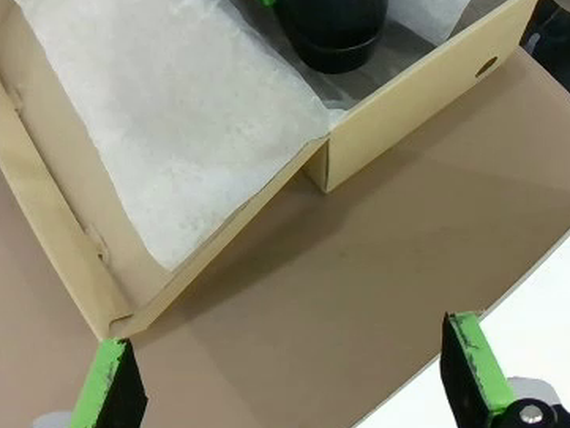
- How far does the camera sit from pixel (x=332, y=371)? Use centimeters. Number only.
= 40.9
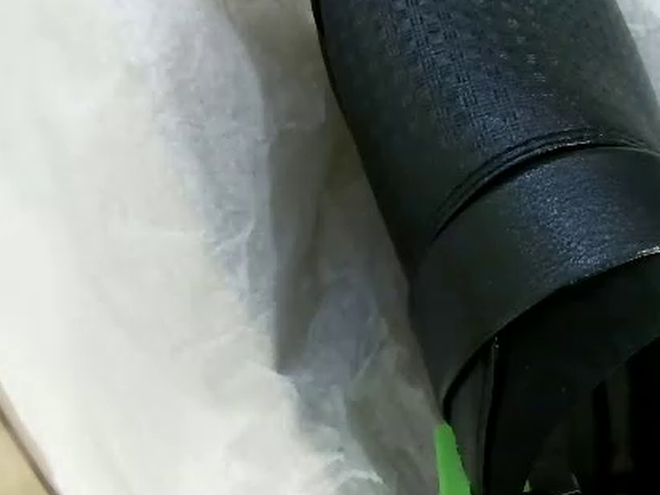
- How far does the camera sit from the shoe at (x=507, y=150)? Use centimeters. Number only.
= 9.7
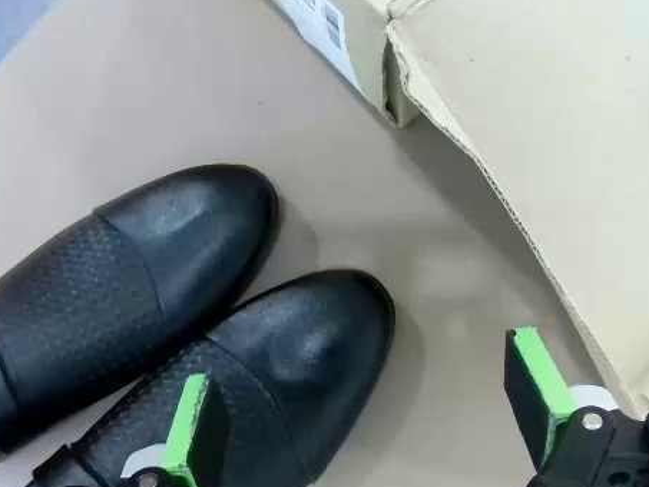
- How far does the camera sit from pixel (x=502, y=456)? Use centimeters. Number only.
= 23.4
